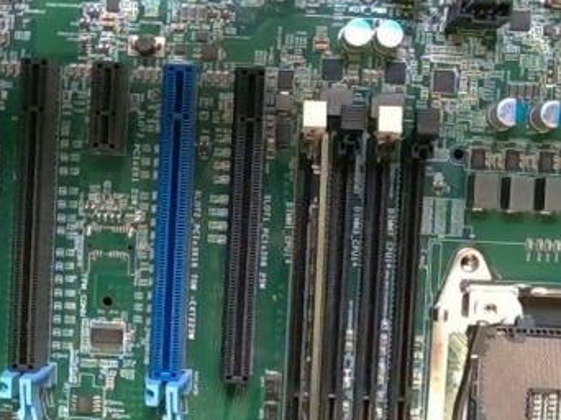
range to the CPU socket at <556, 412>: 196 millimetres
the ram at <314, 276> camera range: 187 millimetres
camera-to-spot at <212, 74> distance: 193 millimetres
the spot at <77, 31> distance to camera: 191 millimetres
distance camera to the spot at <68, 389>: 192 millimetres
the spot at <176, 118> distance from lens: 183 millimetres
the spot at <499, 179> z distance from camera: 192 millimetres
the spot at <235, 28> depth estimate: 193 millimetres
